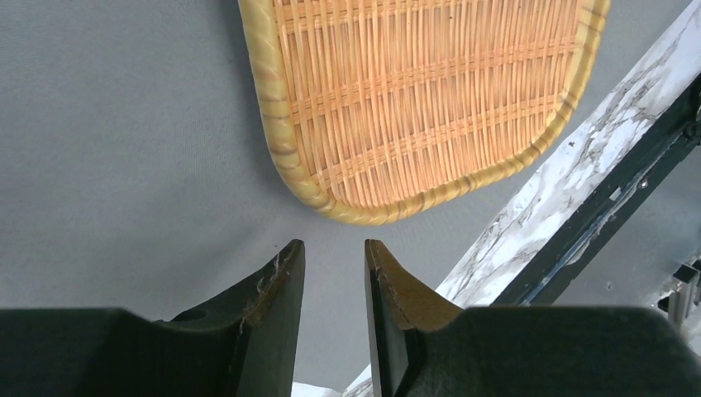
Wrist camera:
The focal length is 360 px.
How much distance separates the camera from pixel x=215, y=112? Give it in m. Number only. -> 0.142
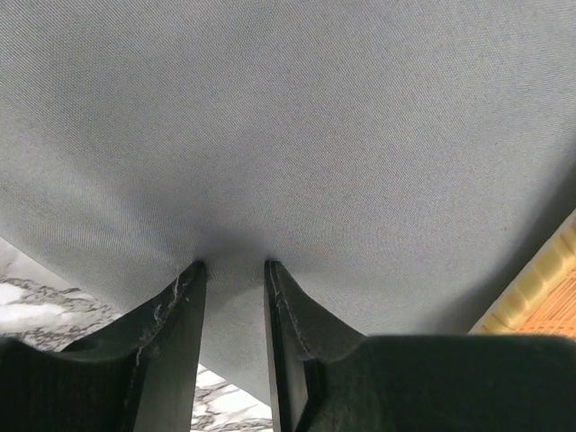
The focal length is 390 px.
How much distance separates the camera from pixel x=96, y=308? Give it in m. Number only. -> 0.157
